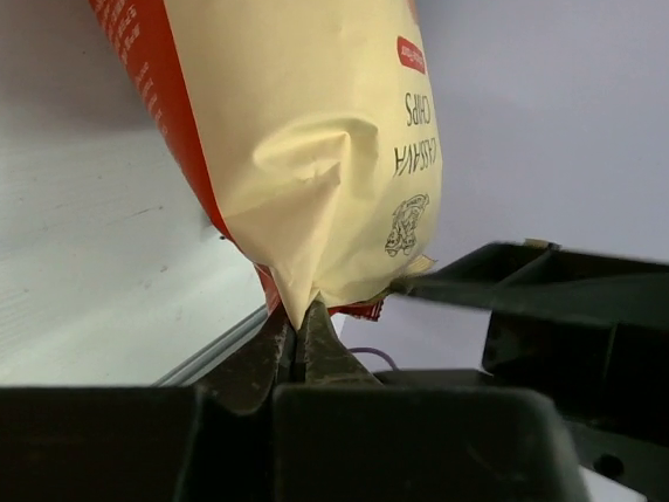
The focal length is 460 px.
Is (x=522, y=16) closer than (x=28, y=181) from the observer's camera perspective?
No

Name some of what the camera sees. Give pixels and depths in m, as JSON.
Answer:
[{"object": "chip bag", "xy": [307, 126], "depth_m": 0.127}]

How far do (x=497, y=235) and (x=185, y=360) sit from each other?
16.09 inches

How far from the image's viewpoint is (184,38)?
0.118 metres

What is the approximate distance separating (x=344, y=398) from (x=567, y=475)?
1.6 cm

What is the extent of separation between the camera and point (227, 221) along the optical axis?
125 millimetres

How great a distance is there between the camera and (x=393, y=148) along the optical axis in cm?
15.1

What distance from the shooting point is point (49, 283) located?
0.236m

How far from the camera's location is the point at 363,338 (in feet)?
2.535

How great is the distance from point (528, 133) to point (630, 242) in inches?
6.63

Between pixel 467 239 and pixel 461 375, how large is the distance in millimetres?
466

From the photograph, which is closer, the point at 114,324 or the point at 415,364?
the point at 114,324

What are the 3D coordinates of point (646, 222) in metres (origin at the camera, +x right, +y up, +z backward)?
(0.343, 0.031, -0.512)

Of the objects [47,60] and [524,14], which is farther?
[524,14]

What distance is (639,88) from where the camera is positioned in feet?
1.552

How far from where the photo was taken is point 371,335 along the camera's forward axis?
76.3 centimetres

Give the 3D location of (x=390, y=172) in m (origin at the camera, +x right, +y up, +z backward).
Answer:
(0.018, 0.026, -0.151)

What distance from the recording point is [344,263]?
0.506 ft
